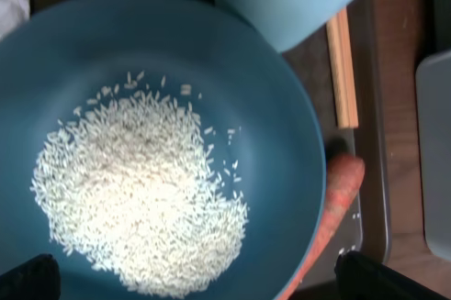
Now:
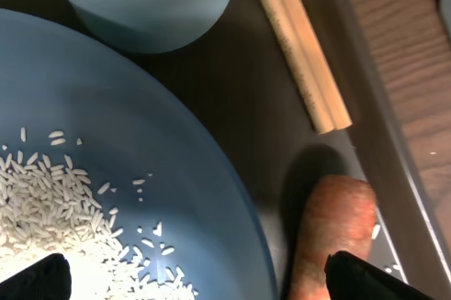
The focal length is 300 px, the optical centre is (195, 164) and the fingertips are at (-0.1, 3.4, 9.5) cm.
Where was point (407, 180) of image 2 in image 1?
[380, 167]
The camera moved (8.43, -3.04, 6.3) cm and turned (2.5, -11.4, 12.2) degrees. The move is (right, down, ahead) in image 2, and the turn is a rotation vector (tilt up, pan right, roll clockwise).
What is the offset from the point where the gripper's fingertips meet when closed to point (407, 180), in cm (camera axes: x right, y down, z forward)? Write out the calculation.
In image 1: (380, 167)
Lens distortion: small
Without the rotation = (380, 167) rotated by (-2.5, 11.4, -12.2) degrees = (472, 129)
Disparity in x = 472 - 407 = 65 px
Pixels from centre = 472 - 195 = 277 px
Depth = (focal length * move right - pixels from centre * move ahead) / disparity = (300 * 8.43 - 277 * 6.3) / 65 = (2529 - 1745.1) / 65 = 783.9 / 65 = 12.1 cm
Right of the camera = (x - centre x) * depth / focal length = (407 - 195) * 12.1 / 300 = 8.6 cm
Down from the camera = (y - centre y) * depth / focal length = (180 - 164) * 12.1 / 300 = 0.6 cm
From the fingertips = (right, down, depth) - fingertips = (8.6, 0.6, 12.1) - (-0.1, 3.4, 9.5) = (8.7, -2.8, 2.6) cm
If I closed now, would that point be between the fingertips? no
